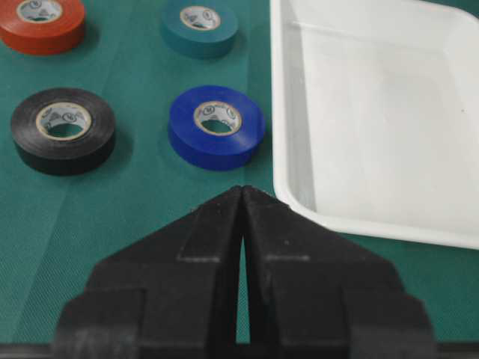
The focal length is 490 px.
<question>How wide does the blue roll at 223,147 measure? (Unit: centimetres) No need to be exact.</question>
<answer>7 centimetres</answer>
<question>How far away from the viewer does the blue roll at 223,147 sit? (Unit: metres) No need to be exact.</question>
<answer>0.36 metres</answer>
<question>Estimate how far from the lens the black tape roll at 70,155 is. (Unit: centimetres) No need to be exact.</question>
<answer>32 centimetres</answer>
